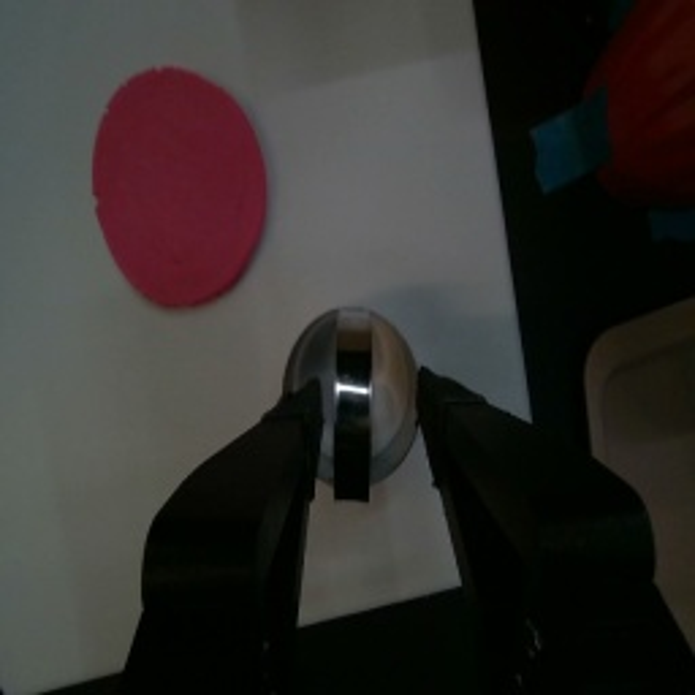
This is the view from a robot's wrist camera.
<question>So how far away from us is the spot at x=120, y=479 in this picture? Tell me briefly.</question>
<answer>Maybe 0.197 meters.</answer>
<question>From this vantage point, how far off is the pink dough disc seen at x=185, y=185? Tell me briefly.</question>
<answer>Its depth is about 0.188 meters.</answer>
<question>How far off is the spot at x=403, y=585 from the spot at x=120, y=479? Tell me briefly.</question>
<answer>Straight line: 0.138 meters.</answer>
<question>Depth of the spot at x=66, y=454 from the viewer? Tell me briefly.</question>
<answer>The depth is 0.197 meters.</answer>
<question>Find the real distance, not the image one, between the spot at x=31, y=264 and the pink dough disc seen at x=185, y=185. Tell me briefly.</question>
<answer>approx 0.080 meters</answer>
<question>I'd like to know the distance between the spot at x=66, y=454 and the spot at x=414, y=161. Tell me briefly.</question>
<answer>I get 0.191 meters.</answer>
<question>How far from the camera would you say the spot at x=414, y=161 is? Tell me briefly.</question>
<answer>Around 0.194 meters.</answer>
